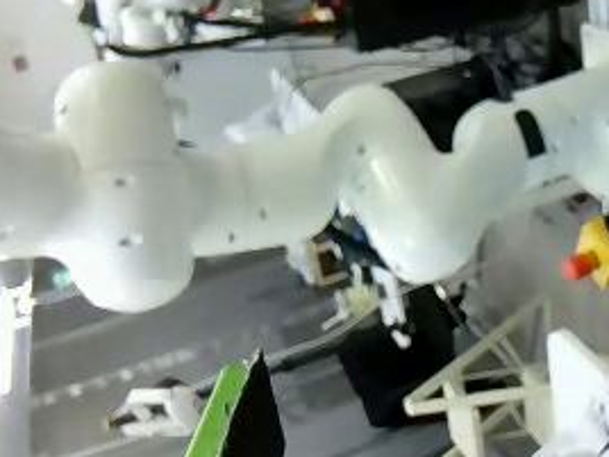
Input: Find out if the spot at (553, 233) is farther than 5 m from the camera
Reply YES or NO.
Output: NO
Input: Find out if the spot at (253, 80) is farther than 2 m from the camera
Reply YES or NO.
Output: YES
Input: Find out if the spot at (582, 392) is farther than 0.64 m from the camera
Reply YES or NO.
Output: YES
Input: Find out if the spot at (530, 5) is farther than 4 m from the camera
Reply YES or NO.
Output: NO
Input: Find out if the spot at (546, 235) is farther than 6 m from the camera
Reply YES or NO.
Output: NO
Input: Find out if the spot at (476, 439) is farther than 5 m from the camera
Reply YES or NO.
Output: NO
